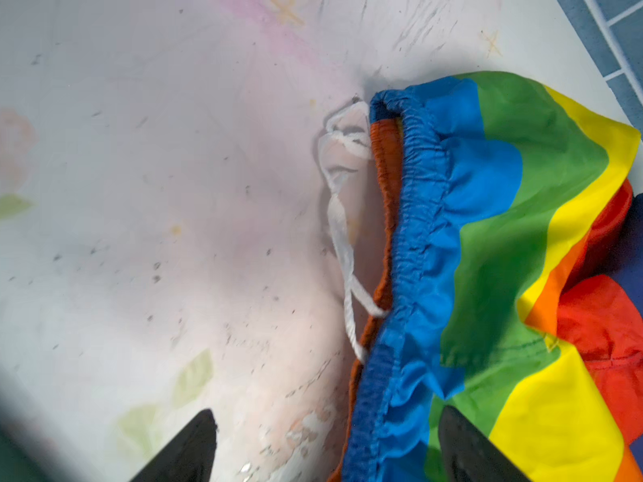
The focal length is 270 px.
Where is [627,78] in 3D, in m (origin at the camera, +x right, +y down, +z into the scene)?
(0.384, -0.189, 0.343)

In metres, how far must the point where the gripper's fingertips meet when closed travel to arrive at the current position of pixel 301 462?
0.111

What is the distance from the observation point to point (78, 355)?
13.1 cm

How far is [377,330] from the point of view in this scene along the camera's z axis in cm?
15.9

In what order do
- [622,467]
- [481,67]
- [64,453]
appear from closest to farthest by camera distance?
[64,453]
[622,467]
[481,67]

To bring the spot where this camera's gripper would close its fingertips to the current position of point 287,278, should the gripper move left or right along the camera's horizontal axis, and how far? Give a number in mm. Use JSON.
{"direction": "left", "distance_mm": 23}

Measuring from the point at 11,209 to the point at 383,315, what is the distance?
188 mm

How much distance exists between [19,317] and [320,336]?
5.90 inches

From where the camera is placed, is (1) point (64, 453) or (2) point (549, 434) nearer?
(1) point (64, 453)

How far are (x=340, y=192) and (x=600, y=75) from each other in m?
0.393

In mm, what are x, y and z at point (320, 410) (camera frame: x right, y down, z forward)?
(-1, 107, 175)

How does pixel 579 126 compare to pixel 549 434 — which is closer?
pixel 549 434

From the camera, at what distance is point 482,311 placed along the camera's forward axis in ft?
0.559

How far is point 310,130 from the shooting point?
0.605 ft

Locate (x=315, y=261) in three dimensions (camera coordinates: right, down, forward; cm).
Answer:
(-0.4, 1.4, 18.0)

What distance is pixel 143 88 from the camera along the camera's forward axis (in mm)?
150

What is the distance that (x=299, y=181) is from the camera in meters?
0.180

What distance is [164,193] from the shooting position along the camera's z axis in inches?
5.89

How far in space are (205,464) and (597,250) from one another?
366 mm

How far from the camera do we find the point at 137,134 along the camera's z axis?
0.147 metres

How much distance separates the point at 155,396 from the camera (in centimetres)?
14.1

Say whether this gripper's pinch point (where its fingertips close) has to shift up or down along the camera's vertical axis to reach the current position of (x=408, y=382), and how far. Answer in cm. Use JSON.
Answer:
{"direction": "down", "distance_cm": 2.4}

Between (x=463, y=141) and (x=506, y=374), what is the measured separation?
0.137 m

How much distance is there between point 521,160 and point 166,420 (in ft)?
0.803

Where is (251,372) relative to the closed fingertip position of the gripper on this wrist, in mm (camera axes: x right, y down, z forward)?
(-43, 18, 70)

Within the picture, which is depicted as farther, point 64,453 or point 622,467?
point 622,467

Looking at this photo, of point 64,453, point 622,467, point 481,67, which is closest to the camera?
point 64,453
